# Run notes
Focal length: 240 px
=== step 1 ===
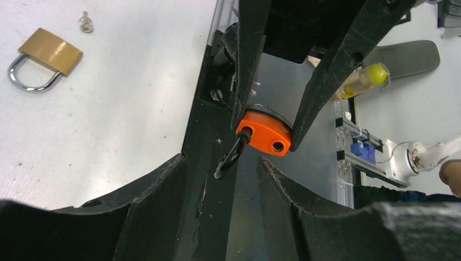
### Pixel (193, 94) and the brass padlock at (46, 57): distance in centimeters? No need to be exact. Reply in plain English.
I'd say 25 centimetres.

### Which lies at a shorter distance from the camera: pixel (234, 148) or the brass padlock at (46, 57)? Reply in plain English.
Looks like pixel (234, 148).

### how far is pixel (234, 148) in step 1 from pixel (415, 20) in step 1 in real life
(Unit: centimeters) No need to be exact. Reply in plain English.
I'd say 280 centimetres.

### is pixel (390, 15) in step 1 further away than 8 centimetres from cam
yes

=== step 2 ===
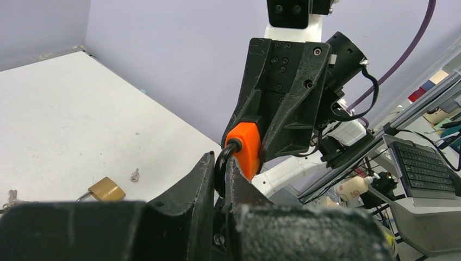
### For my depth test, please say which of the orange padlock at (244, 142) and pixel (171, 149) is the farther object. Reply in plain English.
The more distant is pixel (171, 149).

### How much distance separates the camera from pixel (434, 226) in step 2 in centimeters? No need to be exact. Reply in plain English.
Close to 204 centimetres.

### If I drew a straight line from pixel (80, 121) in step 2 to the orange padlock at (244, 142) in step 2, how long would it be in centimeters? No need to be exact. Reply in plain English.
About 66 centimetres.

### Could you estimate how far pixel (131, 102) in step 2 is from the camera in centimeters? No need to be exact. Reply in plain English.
80 centimetres or so.

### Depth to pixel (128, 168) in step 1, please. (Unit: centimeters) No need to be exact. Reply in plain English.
About 40 centimetres.

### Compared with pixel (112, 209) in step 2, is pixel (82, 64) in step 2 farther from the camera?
yes

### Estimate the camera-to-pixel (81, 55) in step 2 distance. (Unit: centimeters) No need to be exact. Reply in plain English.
Its depth is about 84 centimetres.

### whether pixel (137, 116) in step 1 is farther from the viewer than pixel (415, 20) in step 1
no

